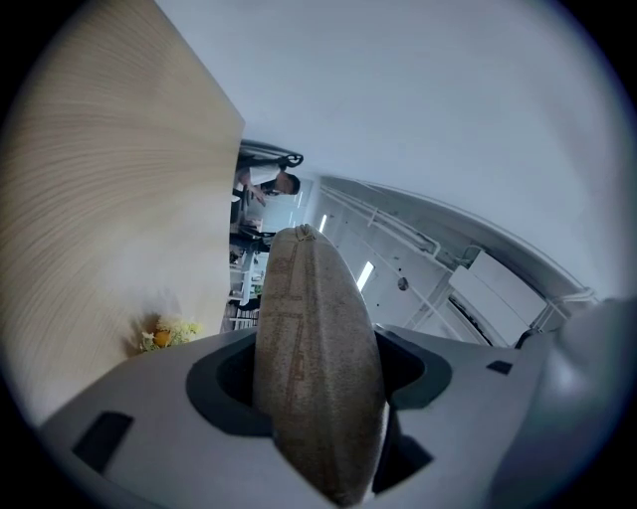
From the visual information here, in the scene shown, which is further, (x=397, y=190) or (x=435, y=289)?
(x=435, y=289)

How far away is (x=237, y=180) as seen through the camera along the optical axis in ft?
3.857

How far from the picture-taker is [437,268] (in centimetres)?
212.0

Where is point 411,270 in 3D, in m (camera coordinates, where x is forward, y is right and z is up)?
(2.615, 1.730, -0.377)

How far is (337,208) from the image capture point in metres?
5.437

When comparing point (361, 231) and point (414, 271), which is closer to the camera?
point (414, 271)

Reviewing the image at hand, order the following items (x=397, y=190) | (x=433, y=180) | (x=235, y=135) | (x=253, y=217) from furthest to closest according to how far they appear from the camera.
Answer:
(x=253, y=217), (x=397, y=190), (x=433, y=180), (x=235, y=135)

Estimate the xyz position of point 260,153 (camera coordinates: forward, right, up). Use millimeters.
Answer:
(1541, -729, 1174)

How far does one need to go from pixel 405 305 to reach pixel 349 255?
7.797 ft

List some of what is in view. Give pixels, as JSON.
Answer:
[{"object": "case", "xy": [317, 348]}]

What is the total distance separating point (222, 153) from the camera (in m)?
0.416

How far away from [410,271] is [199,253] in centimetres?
309.2

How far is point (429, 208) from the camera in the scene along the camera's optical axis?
6.923 feet

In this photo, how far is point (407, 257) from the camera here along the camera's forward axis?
9.027ft

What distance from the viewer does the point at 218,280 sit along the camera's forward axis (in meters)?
0.649

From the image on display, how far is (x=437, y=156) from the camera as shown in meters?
0.360

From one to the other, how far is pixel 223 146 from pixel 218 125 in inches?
3.85

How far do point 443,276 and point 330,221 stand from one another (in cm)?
430.1
